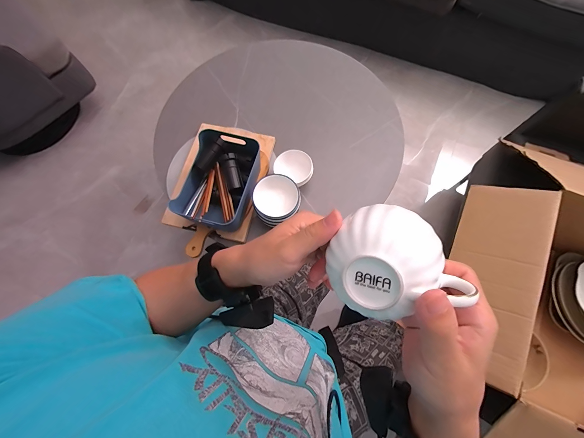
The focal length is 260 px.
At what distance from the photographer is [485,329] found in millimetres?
182

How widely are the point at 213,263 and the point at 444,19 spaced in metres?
1.543

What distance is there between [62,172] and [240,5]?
1.322 metres

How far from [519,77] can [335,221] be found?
168.1cm

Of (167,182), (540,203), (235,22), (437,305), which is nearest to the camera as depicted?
(437,305)

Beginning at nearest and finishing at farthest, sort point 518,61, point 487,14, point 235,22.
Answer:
point 487,14 → point 518,61 → point 235,22

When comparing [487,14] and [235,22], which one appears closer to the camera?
[487,14]

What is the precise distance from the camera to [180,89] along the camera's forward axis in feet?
2.863

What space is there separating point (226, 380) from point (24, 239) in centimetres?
150.4

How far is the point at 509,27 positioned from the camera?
1.151 m

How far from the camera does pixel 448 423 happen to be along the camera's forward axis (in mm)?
187

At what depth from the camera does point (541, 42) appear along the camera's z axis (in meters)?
1.153

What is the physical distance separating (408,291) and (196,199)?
601 millimetres

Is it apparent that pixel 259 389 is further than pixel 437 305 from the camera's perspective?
Yes

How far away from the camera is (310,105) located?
0.886m

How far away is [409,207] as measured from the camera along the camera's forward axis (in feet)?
3.980

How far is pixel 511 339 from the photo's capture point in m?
0.448

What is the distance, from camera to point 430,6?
1.177 meters

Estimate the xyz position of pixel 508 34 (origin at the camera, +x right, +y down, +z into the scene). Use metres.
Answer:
(0.969, -0.826, 1.174)

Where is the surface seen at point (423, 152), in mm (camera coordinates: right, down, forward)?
(657, -334, 1314)

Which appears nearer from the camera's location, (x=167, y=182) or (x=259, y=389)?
(x=259, y=389)

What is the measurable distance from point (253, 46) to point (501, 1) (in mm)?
1051

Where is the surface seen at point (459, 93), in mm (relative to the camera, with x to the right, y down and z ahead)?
(930, -698, 1454)
